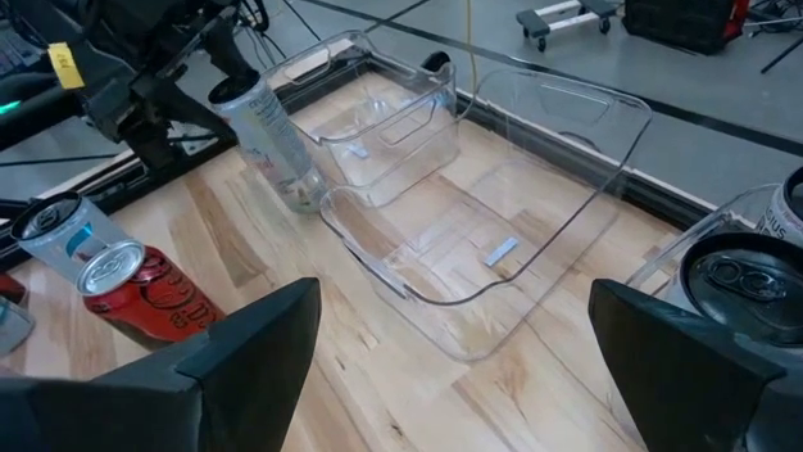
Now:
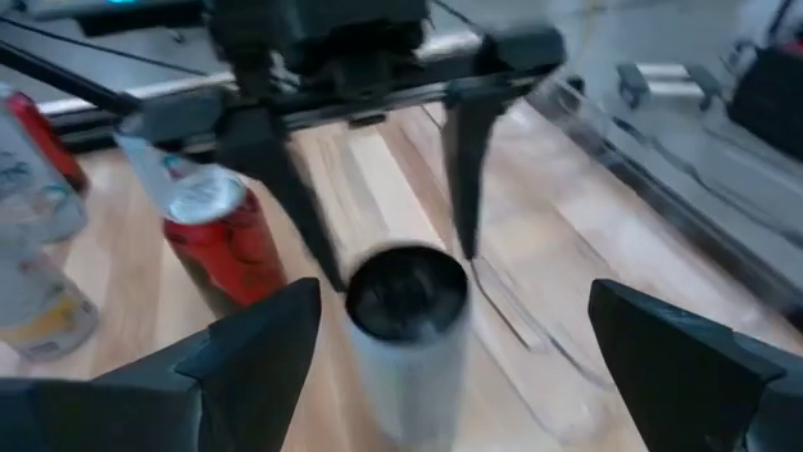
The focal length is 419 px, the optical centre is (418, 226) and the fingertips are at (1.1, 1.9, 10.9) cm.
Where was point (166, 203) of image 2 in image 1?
[82, 283]
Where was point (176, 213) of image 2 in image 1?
[91, 288]
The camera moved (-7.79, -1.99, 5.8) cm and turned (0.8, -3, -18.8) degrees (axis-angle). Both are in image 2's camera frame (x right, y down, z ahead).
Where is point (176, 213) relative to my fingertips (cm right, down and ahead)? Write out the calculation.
In image 1: (91, 288)
Lens distortion: small
Without the rotation = (91, 288) rotated by (-0.8, 3, 18.8) degrees = (121, 190)
Shift in x = 121 - 176 = -55 px
Pixels from centre = 121 - 418 = -297 px
Depth = (focal length × move right - pixels from centre × move ahead) / shift = (419 × (-7.79) - (-297) × 5.8) / (-55) = (-3264.01 - (-1722.6)) / (-55) = -1541.41 / (-55) = 28.0 cm
Right of the camera ≈ -16.4 cm
Down from the camera ≈ -0.8 cm
From the fingertips = (right, down, depth) - fingertips = (-16.4, -0.8, 28.0) - (1.1, 1.9, 10.9) = (-17.5, -2.7, 17.1) cm
Between the fingers? no
